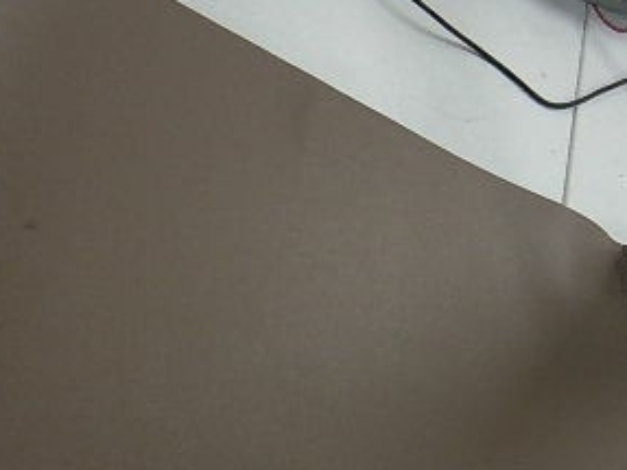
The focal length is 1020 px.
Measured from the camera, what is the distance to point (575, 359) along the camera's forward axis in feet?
1.389

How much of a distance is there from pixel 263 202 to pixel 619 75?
0.406 meters

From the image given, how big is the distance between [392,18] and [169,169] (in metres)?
0.289

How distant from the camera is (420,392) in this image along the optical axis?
378mm

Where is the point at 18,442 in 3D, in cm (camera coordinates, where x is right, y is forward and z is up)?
(-8.8, 30.1, -6.2)

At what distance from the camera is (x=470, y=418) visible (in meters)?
0.385

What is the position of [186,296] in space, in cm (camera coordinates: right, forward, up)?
(-4.3, 34.8, -2.1)

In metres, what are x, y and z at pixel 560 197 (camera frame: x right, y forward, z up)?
(0.151, 0.622, 0.022)

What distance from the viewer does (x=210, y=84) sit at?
15.42 inches

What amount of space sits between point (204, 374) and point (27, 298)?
0.063 m

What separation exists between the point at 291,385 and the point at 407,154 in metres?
0.121

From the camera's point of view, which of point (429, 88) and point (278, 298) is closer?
point (278, 298)

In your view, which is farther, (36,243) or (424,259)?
(424,259)

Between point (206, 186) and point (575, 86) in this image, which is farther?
point (575, 86)

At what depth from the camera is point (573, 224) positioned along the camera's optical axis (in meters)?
0.456

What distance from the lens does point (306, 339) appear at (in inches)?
14.33

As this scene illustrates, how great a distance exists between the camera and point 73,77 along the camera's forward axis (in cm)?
36.4

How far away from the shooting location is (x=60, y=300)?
32.6 centimetres

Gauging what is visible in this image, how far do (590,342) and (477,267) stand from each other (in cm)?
6.2

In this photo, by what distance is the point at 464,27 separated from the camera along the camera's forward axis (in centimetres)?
64.6

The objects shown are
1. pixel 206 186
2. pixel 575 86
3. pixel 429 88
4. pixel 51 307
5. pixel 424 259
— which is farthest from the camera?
pixel 575 86

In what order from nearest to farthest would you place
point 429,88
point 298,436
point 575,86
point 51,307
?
point 51,307, point 298,436, point 429,88, point 575,86

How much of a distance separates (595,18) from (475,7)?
0.108 meters
